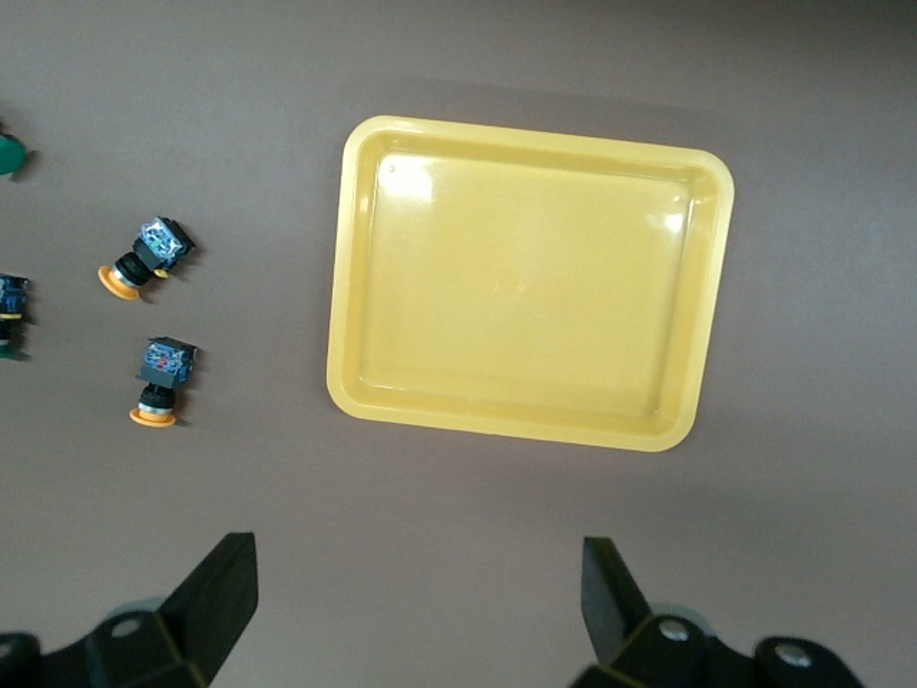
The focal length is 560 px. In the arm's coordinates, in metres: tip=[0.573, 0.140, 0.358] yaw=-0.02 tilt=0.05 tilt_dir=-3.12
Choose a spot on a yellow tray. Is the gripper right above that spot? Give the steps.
Yellow tray: at (526, 275)
Where the gripper would land: (464, 364)
Gap right in the picture ≈ 0.057 m
Gap up in the picture ≈ 0.082 m
Picture right, in the arm's axes = (cos(yaw), sin(yaw)) = (cos(-0.02), sin(-0.02)) = (1.000, -0.020)
Picture up, in the arm's axes = (-sin(yaw), cos(yaw)) = (0.020, 1.000)
Move = gap right × picture right + gap up × picture up = 0.057 × (1.000, -0.020) + 0.082 × (0.020, 1.000) = (0.059, 0.081) m
Goal = tip + move = (0.573, 0.140) + (0.059, 0.081) = (0.632, 0.221) m
Distance to move = √(0.059² + 0.081²) = 0.100 m
Lined up (within 0.02 m)? 0.100 ≥ 0.02, so no
